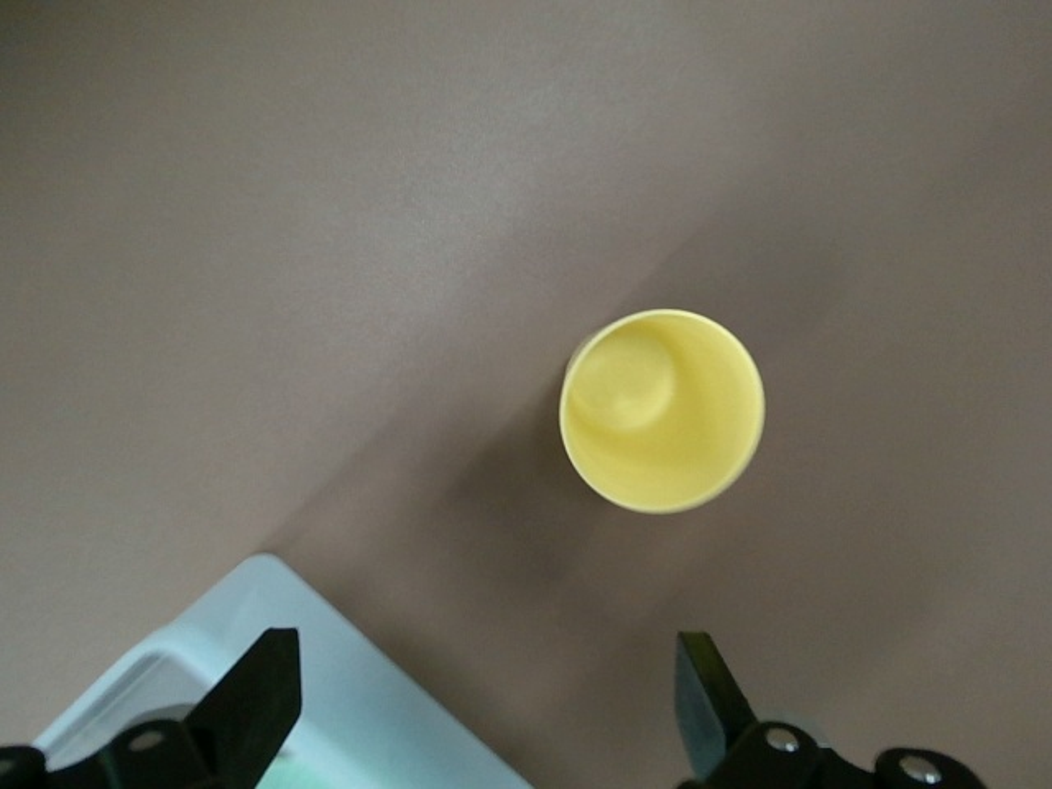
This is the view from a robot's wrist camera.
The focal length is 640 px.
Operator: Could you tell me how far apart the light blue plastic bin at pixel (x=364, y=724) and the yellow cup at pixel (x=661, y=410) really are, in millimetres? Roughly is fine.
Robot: 199 mm
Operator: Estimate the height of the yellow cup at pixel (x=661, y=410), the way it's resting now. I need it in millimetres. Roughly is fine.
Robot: 81 mm
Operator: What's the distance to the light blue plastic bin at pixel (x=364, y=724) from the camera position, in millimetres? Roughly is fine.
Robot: 273 mm
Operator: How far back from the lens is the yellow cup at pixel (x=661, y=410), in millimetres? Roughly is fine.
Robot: 323 mm
